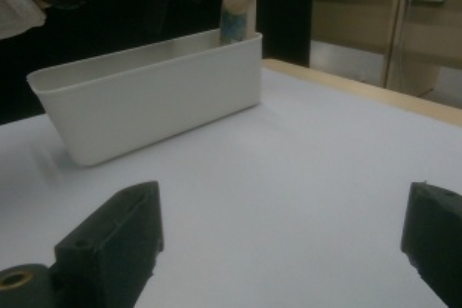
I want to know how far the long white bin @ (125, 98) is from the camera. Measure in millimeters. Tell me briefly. The estimated depth of the long white bin @ (125, 98) from the camera is 351 mm.
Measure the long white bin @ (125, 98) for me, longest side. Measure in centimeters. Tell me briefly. The real-world length of the long white bin @ (125, 98) comes to approximately 25.4 cm.
